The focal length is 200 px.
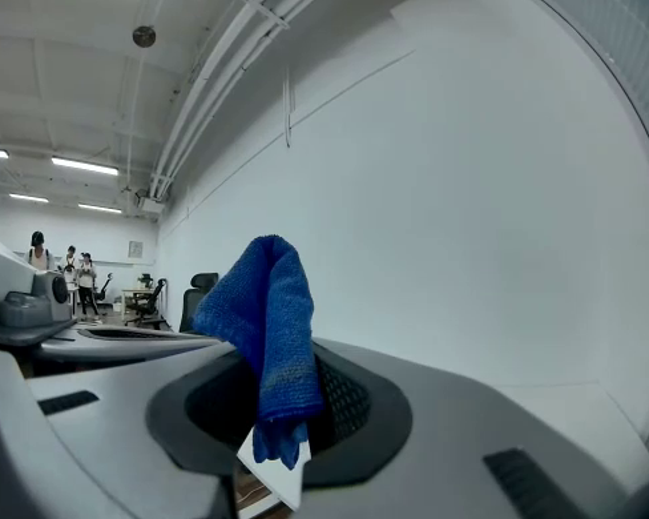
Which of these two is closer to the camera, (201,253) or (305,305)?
(305,305)

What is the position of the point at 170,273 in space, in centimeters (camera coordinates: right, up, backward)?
(-278.3, -32.1, -303.5)

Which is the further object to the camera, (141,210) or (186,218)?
(141,210)

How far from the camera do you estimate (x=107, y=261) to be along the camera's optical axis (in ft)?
11.379

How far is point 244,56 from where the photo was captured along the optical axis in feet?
3.104

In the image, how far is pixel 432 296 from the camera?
27.44 inches

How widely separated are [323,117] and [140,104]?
9.879ft

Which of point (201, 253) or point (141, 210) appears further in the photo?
point (141, 210)

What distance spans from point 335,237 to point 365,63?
1.013 metres

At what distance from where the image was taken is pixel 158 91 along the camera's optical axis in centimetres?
158.0

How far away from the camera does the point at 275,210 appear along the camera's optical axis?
1.249m

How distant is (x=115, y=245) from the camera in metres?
3.620

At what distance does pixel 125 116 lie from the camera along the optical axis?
1.657m

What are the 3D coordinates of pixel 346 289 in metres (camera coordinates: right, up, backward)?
(0.100, -0.135, -0.918)

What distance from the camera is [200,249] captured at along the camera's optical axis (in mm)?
2096

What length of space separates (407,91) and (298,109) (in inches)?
29.87

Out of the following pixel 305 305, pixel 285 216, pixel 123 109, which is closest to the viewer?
pixel 305 305

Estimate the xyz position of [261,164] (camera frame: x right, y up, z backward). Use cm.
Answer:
(-47.0, 73.2, -138.1)

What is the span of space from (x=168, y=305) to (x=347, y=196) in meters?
3.930

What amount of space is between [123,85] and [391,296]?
12.243 feet

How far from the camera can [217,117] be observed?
2.100m

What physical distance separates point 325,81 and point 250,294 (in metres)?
1.473

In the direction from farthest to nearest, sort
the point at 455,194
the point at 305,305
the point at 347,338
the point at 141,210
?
the point at 141,210
the point at 347,338
the point at 455,194
the point at 305,305
